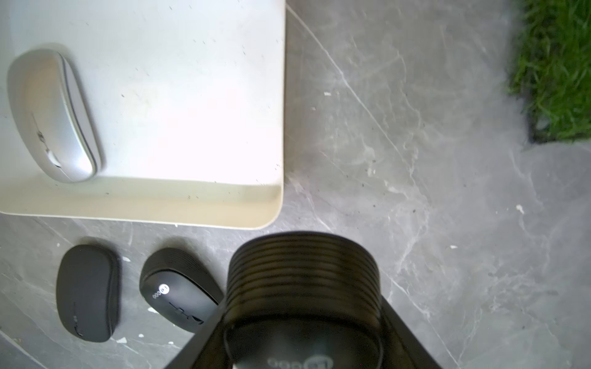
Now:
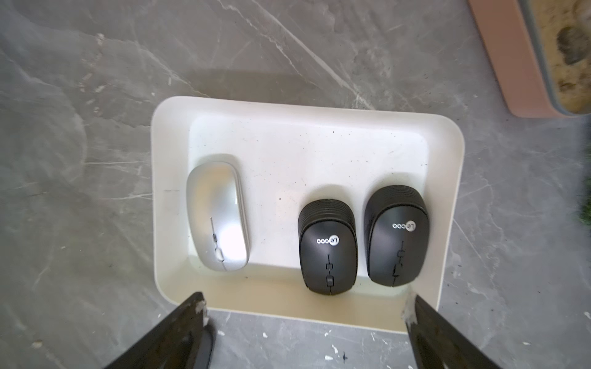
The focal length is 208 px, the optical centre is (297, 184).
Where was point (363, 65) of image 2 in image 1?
out of view
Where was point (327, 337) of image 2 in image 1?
hidden
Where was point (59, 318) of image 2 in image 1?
out of view
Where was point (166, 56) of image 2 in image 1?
out of view
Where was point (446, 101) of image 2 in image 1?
out of view
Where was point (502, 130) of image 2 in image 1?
out of view
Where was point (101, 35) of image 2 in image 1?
out of view
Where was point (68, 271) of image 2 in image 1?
out of view
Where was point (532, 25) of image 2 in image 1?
out of view
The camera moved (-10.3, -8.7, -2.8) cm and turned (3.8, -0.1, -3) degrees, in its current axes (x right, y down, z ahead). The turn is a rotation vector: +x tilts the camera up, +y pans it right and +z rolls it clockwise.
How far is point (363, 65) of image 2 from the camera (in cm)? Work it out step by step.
In image 1: out of view, so can't triangulate
Estimated depth ≈ 20.6 cm
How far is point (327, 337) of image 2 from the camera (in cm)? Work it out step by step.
In image 1: hidden, so can't triangulate
Estimated depth ≈ 24.8 cm
